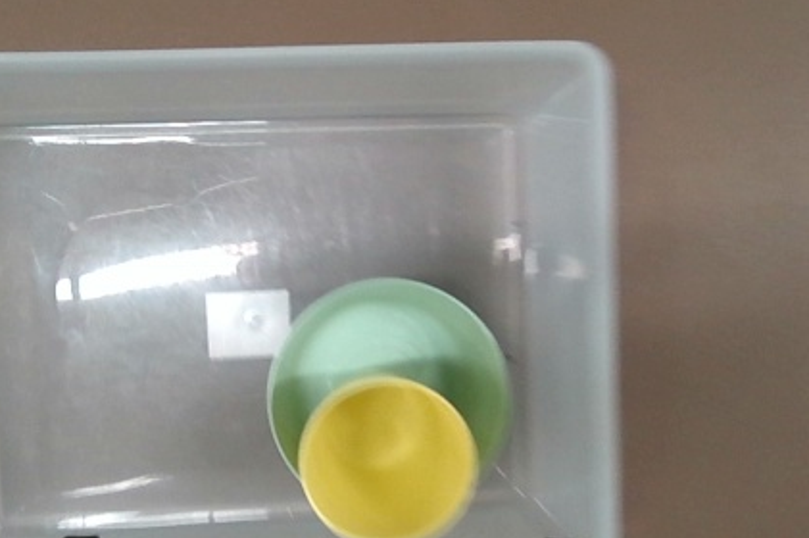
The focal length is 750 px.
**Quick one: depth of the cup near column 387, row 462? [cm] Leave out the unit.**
36.5

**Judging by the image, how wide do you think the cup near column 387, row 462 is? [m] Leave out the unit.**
0.081

